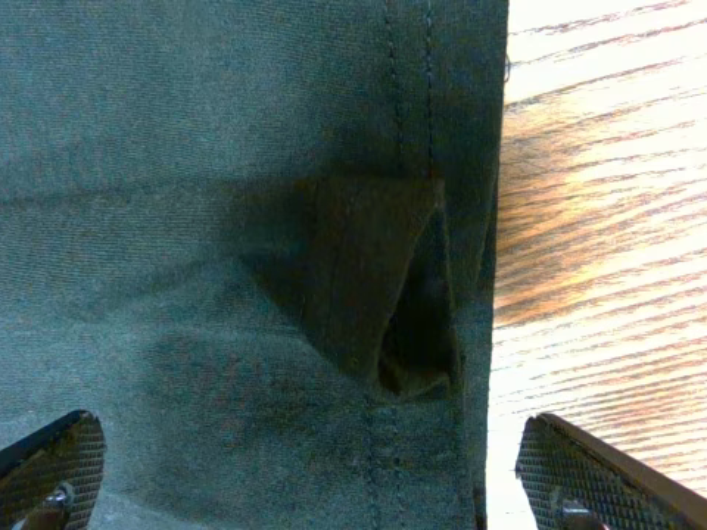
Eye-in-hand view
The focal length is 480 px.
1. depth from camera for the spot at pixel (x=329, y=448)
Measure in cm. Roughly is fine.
13 centimetres
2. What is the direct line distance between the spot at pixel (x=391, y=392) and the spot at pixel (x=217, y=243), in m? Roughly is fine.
0.06 metres
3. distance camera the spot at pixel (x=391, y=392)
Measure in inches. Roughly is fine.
5 inches
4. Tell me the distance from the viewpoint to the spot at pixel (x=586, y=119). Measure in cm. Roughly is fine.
11 centimetres
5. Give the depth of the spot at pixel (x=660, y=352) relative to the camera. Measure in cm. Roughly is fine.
12 centimetres
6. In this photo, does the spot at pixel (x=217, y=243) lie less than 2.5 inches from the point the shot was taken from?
no
